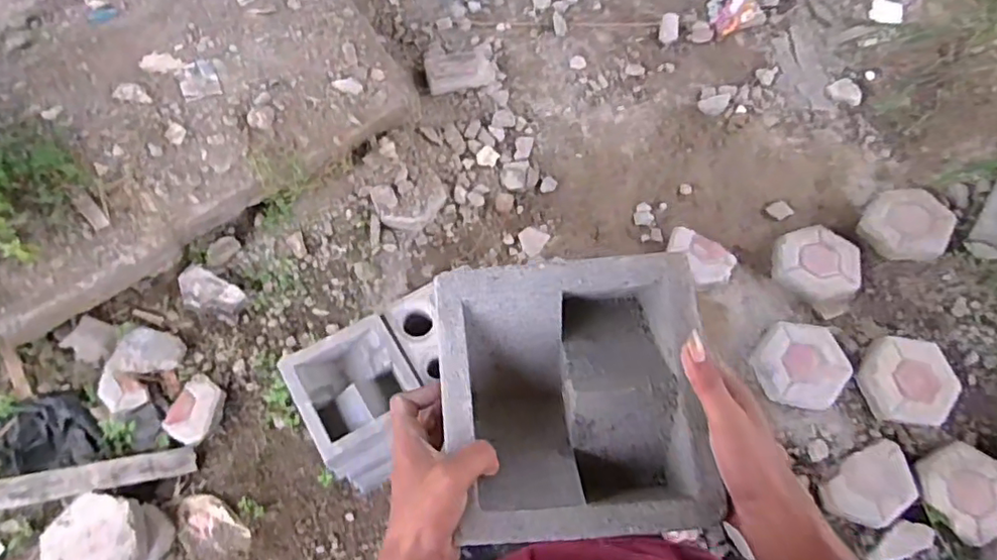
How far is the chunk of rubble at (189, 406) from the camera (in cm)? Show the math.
Edge pixels: (214, 382), (175, 441)
Physical size ≈ 17.3 cm
Size in pixels = √((214 − 175)² + (441 − 382)²) = 71 px
Focal length ≈ 610 px
Distance from the camera = focal length × physical size / size in pixels = 610 × 17.3 / 71 = 148.6 cm
